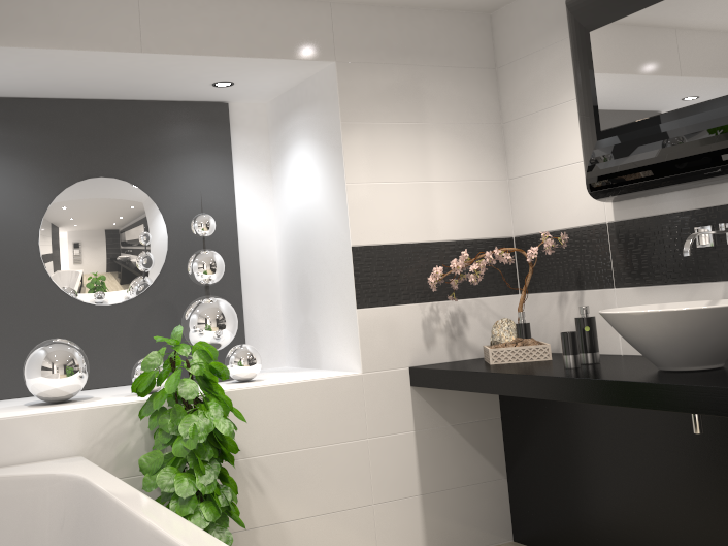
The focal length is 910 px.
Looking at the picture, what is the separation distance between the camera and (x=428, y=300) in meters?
4.24

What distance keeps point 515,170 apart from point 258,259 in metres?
1.39

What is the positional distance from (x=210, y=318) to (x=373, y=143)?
42.7 inches

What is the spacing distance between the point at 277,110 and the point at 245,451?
5.95 feet

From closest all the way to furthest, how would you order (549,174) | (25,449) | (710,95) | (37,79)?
(710,95) < (25,449) < (37,79) < (549,174)

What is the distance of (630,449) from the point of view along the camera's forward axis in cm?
365

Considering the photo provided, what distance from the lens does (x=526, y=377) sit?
3424 mm

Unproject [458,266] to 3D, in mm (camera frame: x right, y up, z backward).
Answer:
(422, 30, -4130)

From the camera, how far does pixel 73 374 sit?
12.1 ft

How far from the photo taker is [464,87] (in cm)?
441

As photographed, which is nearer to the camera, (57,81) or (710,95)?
(710,95)

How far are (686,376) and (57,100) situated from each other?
9.99 ft

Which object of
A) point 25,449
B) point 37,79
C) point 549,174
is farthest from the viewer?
point 549,174

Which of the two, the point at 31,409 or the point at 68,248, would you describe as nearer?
the point at 31,409

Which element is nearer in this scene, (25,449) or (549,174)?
(25,449)

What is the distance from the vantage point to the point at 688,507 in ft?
11.2

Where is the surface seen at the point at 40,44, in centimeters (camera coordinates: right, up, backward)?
(-127, 89, -348)

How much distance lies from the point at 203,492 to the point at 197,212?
1.72 metres

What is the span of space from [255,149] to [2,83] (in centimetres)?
135

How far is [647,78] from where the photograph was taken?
131 inches

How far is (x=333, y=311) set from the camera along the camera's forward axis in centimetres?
426

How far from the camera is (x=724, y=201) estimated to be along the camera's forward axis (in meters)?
3.39

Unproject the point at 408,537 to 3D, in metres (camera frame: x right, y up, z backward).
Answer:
(0.19, -1.15, -4.11)
